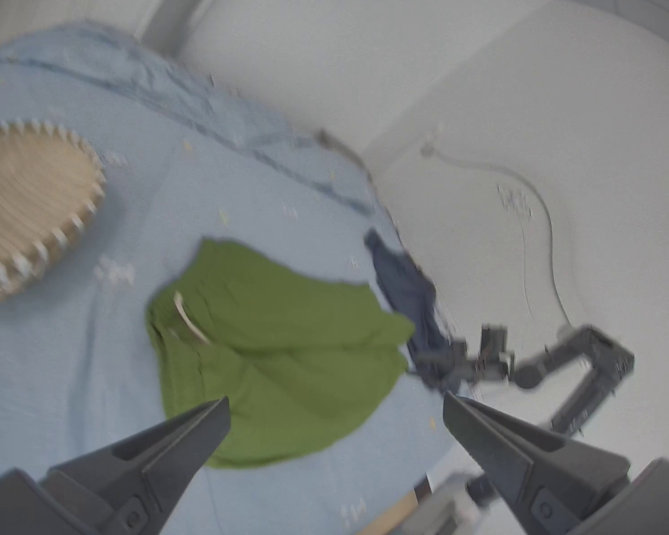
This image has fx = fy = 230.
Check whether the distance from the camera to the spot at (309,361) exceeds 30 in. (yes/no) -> no
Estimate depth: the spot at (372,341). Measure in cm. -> 47.8 cm.
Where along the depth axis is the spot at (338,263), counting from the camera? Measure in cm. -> 60.3 cm or so.
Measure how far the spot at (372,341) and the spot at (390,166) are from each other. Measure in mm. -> Around 1299 mm.
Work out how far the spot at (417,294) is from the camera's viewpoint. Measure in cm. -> Its depth is about 87.4 cm.
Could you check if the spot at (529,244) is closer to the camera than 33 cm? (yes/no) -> no
